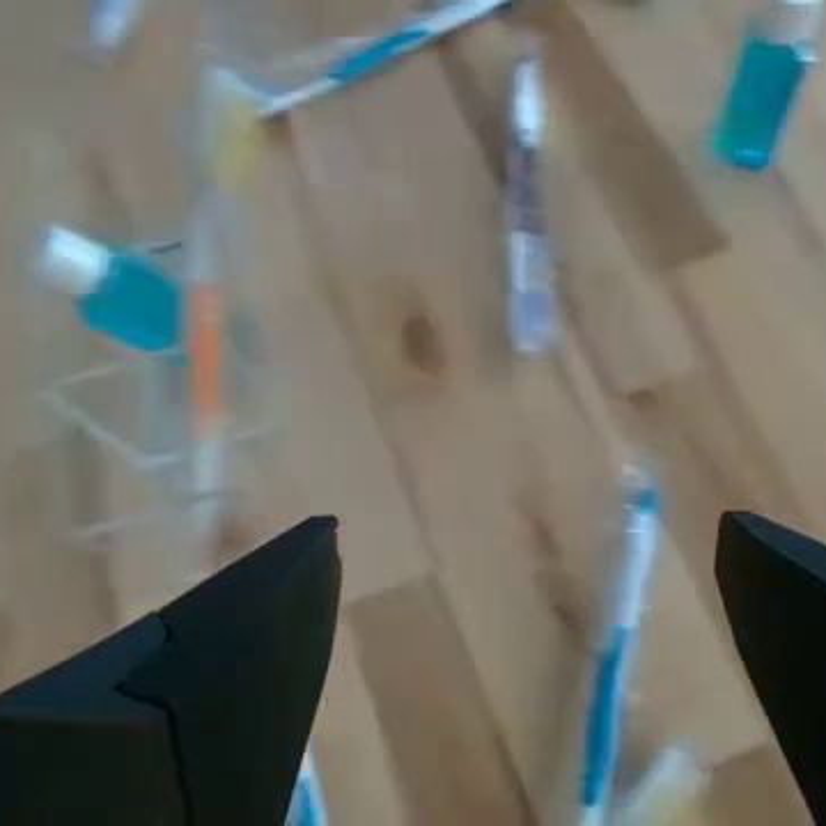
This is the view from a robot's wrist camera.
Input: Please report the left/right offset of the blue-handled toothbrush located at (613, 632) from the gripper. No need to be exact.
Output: 0.04 m right
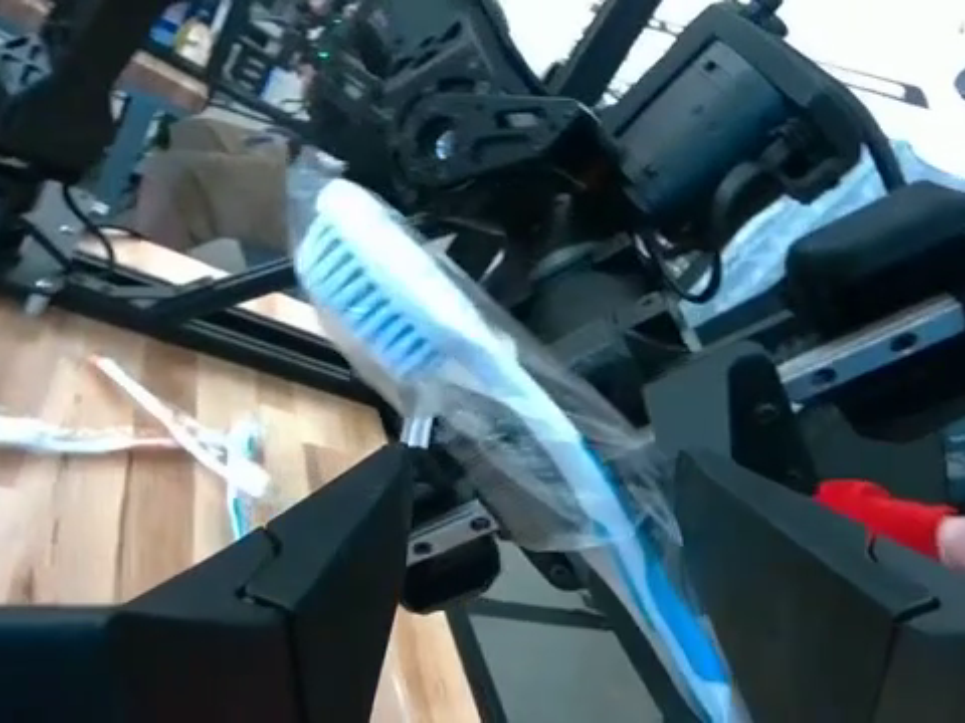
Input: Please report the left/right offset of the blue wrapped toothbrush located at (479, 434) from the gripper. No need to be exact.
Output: 0.01 m left
